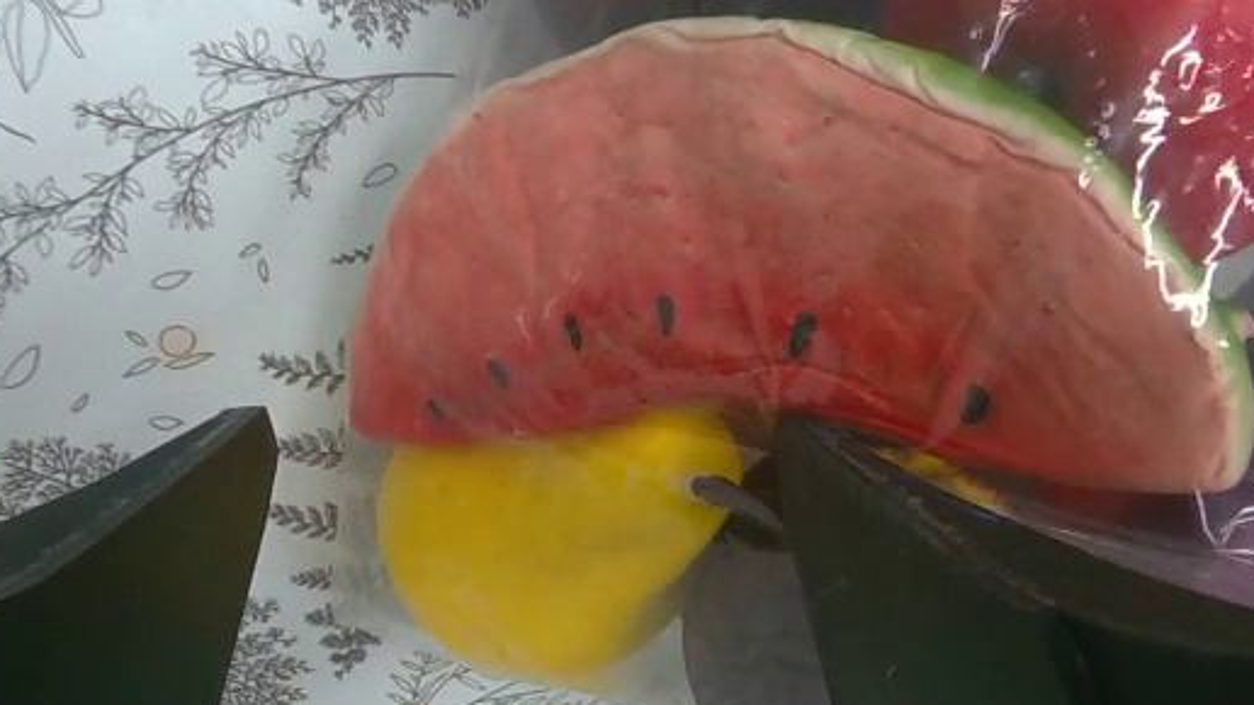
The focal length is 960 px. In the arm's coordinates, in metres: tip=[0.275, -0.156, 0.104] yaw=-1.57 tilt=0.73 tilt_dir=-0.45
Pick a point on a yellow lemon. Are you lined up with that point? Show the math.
Yellow lemon: at (540, 555)
Where the gripper would land if lowered vertically: (503, 418)
Offset right in the image ≈ 0.006 m
Offset up in the image ≈ -0.025 m
Image right, in the arm's axes = (cos(yaw), sin(yaw)) = (cos(-1.57), sin(-1.57)) = (0.001, -1.000)
Image up, in the arm's axes = (-sin(yaw), cos(yaw)) = (1.000, 0.001)
Move = offset right × image right + offset up × image up = 0.006 × (0.001, -1.000) + (-0.025) × (1.000, 0.001) = (-0.025, -0.006) m
Goal = tip + move = (0.275, -0.156) + (-0.025, -0.006) = (0.250, -0.162) m
Distance to move = √((-0.025)² + (-0.006)²) = 0.026 m
Lined up (within 0.02 m)? 0.026 ≥ 0.02, so no
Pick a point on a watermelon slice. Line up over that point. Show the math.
Watermelon slice: at (774, 215)
Where the gripper would land if lowered vertically: (503, 418)
Offset right in the image ≈ 0.031 m
Offset up in the image ≈ 0.036 m
Image right, in the arm's axes = (cos(yaw), sin(yaw)) = (cos(-1.57), sin(-1.57)) = (0.001, -1.000)
Image up, in the arm's axes = (-sin(yaw), cos(yaw)) = (1.000, 0.001)
Move = offset right × image right + offset up × image up = 0.031 × (0.001, -1.000) + 0.036 × (1.000, 0.001) = (0.036, -0.031) m
Goal = tip + move = (0.275, -0.156) + (0.036, -0.031) = (0.311, -0.187) m
Distance to move = √(0.036² + (-0.031)²) = 0.048 m
Already lined up (within 0.02 m)? 0.048 ≥ 0.02, so no
